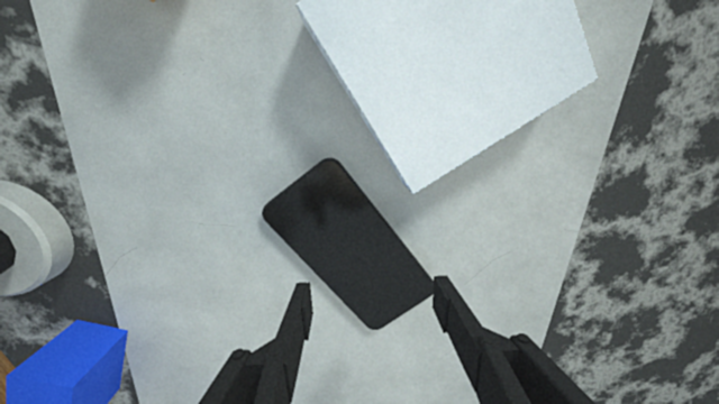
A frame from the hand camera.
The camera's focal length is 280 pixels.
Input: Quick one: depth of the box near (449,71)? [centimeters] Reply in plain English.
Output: That's 17.0 cm.
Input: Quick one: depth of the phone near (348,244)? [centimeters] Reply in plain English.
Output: About 23.2 cm from the camera.
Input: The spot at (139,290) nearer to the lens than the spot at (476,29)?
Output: no
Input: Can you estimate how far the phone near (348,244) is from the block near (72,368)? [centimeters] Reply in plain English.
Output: That's roughly 23.2 cm.
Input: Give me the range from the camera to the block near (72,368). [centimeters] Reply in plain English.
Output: The block near (72,368) sits about 21.2 cm away.
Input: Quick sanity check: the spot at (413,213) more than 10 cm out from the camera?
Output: yes
